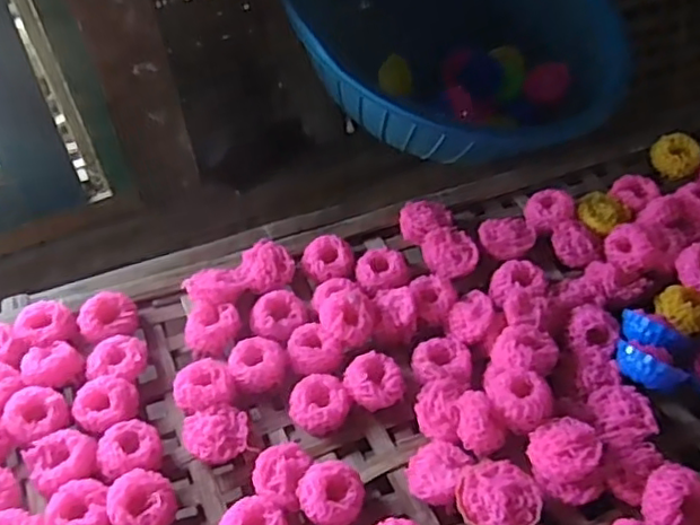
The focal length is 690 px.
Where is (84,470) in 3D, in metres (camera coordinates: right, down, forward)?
(-0.215, 0.169, 0.553)

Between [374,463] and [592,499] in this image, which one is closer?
[592,499]

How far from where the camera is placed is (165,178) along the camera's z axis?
0.939 metres

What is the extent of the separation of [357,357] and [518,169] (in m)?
0.346

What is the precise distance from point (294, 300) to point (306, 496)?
0.196 meters

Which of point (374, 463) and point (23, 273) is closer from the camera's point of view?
point (374, 463)

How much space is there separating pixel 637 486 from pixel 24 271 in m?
0.775

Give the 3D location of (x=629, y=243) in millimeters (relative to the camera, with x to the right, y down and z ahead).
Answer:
(276, -17, 689)

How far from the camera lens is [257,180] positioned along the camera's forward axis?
1.030 m

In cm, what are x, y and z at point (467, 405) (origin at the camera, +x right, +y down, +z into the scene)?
(9.6, 11.8, 56.4)

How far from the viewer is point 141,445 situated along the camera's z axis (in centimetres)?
56.9

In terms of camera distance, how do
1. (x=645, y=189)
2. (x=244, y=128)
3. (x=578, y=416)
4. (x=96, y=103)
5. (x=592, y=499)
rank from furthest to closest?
(x=244, y=128)
(x=96, y=103)
(x=645, y=189)
(x=578, y=416)
(x=592, y=499)

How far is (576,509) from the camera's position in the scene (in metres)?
0.528

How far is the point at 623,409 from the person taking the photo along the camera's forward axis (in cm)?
56.4

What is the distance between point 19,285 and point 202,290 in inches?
15.33

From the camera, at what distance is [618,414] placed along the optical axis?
563 millimetres

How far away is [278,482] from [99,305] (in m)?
0.255

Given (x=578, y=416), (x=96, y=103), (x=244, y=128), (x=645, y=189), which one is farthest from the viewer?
(x=244, y=128)

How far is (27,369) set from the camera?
624 millimetres

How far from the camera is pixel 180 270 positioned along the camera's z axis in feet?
2.379

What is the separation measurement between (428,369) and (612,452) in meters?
0.164

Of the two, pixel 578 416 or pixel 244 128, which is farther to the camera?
pixel 244 128

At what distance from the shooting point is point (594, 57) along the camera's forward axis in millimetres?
899
